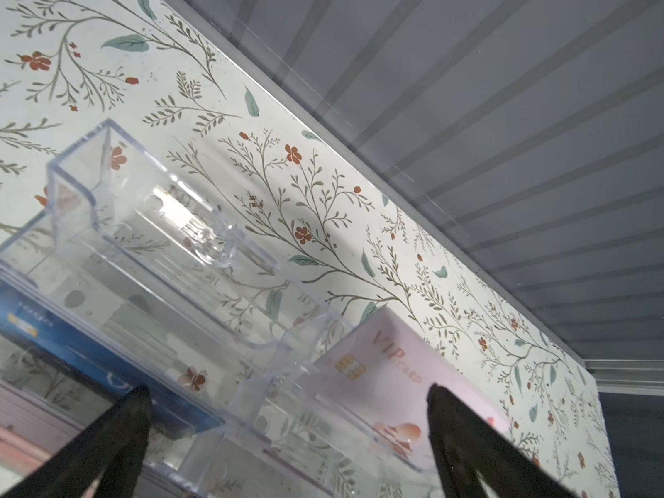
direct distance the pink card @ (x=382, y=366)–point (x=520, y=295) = 458 millimeters.
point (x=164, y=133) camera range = 187 millimeters.
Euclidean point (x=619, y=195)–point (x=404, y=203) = 199 millimeters.
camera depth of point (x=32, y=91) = 142 millimeters.
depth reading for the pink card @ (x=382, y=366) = 122 millimeters.
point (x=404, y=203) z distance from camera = 379 millimeters.
